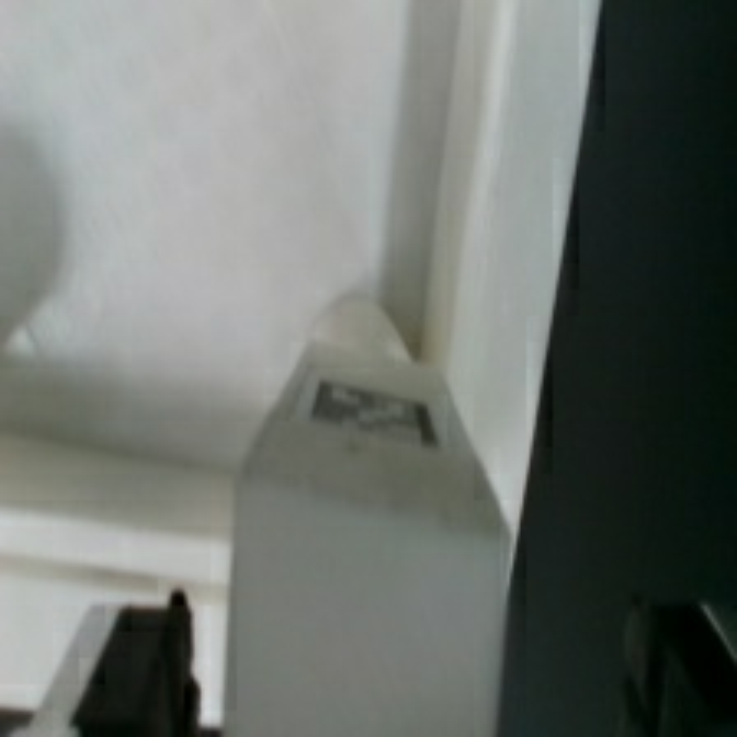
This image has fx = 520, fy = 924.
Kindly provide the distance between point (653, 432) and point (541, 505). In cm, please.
About 4.2 cm apart.
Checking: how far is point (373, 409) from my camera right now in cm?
Around 8.9 cm.
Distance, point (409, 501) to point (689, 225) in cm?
15.1 cm or so.
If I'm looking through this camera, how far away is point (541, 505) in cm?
Maybe 17.7 cm.
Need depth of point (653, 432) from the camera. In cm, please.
The camera is 18.1 cm from point (653, 432).
